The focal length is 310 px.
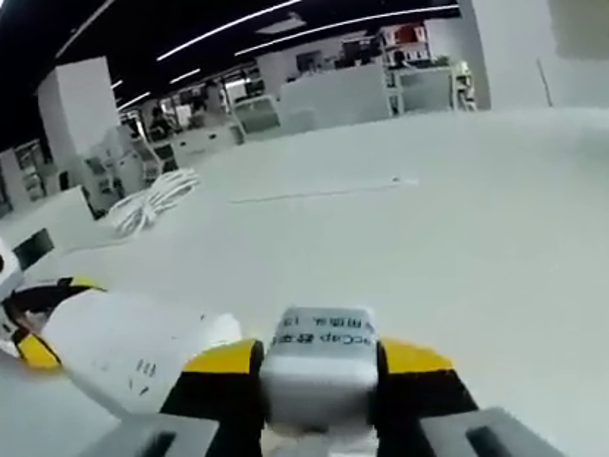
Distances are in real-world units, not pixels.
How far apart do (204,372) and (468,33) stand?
9.814 feet

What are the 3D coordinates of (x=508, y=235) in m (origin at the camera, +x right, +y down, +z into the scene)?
(0.180, 0.009, 0.232)

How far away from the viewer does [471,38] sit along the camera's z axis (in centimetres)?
199.9

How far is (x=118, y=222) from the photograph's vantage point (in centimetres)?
48.3

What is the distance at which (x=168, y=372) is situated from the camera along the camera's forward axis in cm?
15.3

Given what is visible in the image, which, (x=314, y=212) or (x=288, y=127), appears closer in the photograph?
(x=314, y=212)

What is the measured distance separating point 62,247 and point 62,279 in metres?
0.362

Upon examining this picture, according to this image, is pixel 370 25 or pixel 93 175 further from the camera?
pixel 370 25

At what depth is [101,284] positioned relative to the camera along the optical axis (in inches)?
13.12

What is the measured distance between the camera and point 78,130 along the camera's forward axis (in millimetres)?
3142

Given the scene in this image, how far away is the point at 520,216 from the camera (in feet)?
0.830

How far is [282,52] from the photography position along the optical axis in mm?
4425

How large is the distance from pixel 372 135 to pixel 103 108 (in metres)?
4.216

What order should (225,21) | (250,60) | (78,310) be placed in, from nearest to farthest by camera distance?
(78,310)
(225,21)
(250,60)

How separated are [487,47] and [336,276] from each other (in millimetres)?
2498

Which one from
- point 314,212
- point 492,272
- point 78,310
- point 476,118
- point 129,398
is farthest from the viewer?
point 476,118

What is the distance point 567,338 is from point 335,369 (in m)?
0.147

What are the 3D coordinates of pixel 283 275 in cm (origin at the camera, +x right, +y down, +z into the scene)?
(-1.8, 4.1, 27.1)

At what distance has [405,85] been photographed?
6.532 ft

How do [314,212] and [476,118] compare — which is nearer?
[314,212]

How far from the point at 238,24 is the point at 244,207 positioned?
188.69 inches

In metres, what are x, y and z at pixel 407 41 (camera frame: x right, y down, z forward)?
(1.521, -2.782, 3.847)

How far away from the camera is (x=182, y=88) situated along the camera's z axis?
15.196 feet
